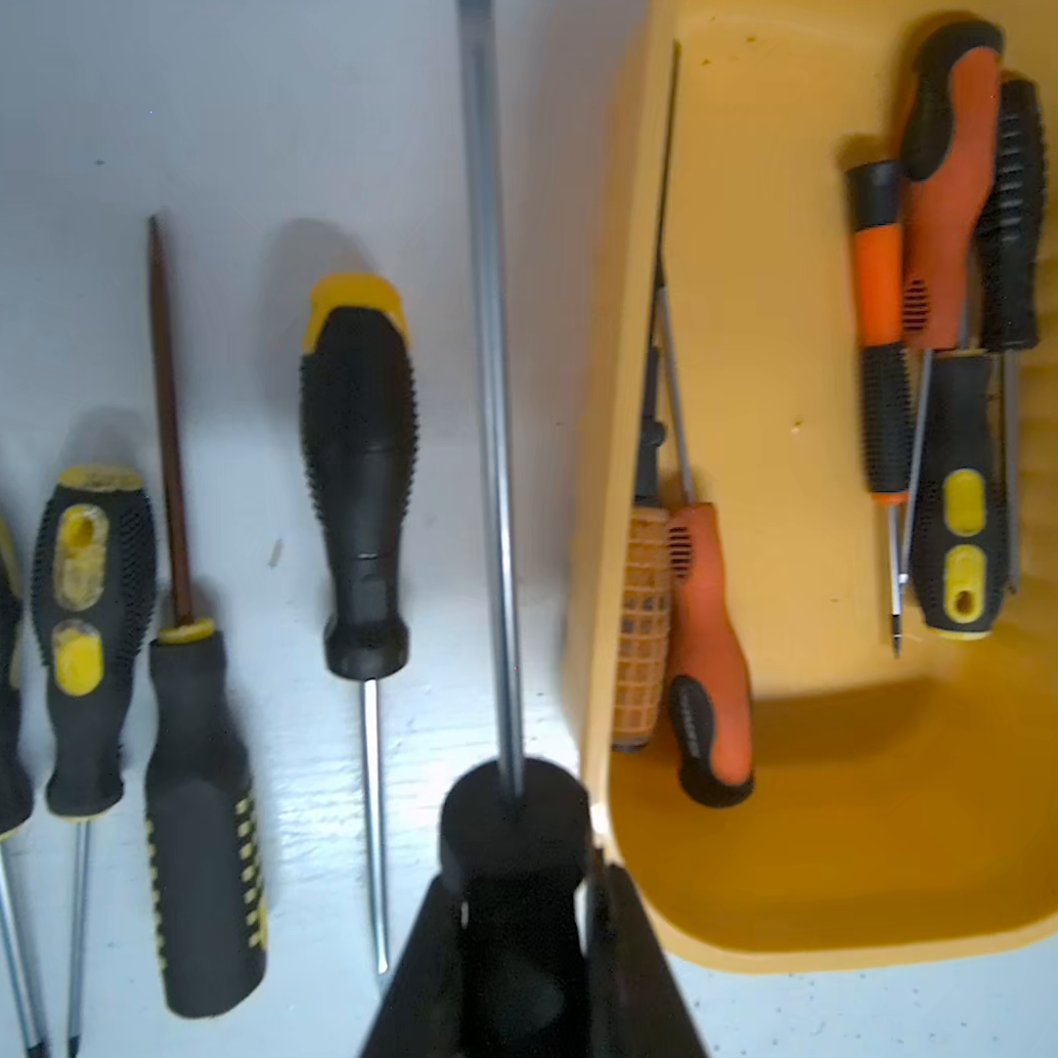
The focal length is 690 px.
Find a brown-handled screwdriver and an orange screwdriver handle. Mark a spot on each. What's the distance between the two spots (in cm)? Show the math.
Brown-handled screwdriver: pixel (203, 842), depth ≈ 17.0 cm
Orange screwdriver handle: pixel (707, 680), depth ≈ 19.5 cm
Gap across the image ≈ 13.5 cm
Depth gap = 19.5 - 17.0 = 2.5 cm
Distance = sqrt(gap across the image^2 + depth gap^2) = sqrt(13.5^2 + 2.5^2) = 13.7 cm
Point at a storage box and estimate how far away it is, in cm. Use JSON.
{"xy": [953, 808], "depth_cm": 20.5}
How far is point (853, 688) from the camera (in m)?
0.23
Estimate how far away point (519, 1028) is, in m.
0.08
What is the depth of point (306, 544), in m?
0.19
